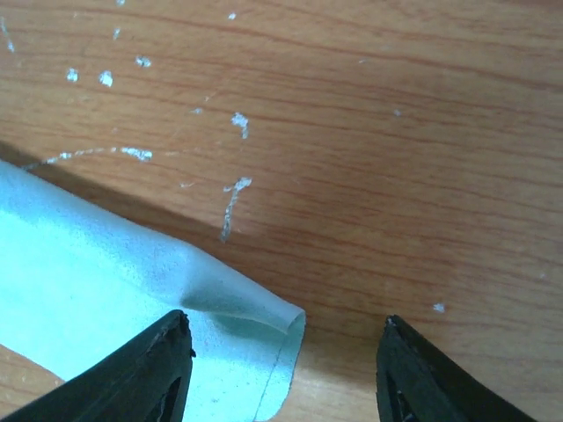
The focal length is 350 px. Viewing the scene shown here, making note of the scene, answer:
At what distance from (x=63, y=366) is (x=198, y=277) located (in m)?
0.07

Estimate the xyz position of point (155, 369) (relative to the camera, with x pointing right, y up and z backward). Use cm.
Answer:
(-2.7, -3.5, -7.4)

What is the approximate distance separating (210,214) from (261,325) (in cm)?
3.6

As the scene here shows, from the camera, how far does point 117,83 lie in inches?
4.09

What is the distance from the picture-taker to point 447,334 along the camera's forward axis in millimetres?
93

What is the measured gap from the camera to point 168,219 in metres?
0.11

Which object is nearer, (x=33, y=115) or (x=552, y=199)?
(x=552, y=199)

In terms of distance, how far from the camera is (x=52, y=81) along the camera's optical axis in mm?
109

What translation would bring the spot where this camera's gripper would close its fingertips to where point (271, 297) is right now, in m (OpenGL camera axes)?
(-0.004, 0.008, -0.002)

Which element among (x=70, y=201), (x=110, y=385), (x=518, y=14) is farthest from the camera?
(x=70, y=201)

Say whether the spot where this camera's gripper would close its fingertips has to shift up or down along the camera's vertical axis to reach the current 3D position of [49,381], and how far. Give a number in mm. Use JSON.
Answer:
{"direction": "down", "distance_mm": 31}

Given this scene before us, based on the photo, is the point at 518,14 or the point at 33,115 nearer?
the point at 518,14

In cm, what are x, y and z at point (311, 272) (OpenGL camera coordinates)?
(0.9, -1.8, -9.9)

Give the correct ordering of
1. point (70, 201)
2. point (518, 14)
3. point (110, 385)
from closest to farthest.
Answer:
point (110, 385) < point (518, 14) < point (70, 201)

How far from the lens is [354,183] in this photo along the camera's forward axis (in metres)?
0.09

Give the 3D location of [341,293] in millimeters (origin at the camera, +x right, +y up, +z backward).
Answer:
(17, -24, -98)

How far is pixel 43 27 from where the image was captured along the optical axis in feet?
0.35

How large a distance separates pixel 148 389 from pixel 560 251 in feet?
0.33

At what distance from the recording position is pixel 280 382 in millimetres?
104

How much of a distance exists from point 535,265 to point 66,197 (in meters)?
0.14

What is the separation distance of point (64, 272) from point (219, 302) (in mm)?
59

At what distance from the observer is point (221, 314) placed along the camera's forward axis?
0.321 ft

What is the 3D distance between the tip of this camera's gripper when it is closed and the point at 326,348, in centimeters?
1.6

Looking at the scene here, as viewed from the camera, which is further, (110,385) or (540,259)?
(540,259)

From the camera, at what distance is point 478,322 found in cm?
9.1

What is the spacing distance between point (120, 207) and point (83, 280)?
0.093 feet

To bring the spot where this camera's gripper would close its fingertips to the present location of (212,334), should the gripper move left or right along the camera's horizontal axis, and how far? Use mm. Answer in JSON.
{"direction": "left", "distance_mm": 23}
